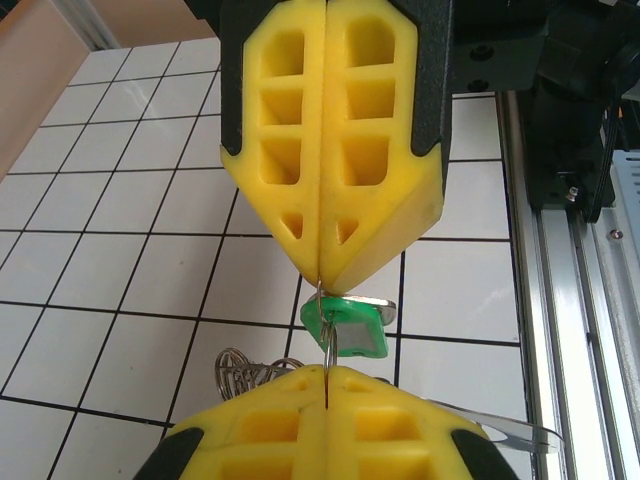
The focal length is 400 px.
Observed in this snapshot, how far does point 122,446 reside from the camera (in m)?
0.353

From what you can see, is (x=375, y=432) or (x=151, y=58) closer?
(x=375, y=432)

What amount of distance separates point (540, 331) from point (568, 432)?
7.6 cm

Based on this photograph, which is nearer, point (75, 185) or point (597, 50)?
point (597, 50)

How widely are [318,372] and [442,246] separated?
0.324m

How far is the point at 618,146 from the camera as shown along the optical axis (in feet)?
1.323

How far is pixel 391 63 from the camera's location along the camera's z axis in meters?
0.081

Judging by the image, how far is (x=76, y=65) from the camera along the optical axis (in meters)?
0.729

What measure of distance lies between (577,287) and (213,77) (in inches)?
22.00

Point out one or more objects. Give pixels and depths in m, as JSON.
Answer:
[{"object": "small green key", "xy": [350, 328], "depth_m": 0.108}]

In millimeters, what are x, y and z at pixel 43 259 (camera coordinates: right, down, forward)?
(-345, 22, 492)

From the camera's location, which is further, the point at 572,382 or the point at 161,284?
the point at 161,284

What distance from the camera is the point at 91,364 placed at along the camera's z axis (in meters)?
0.402

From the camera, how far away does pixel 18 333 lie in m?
0.442

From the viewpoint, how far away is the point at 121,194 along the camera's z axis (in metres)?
0.522

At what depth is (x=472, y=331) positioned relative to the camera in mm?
338

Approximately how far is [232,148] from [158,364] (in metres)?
0.354

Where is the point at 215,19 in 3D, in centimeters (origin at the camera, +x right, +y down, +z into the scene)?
(-3.1, -6.7, 11.9)
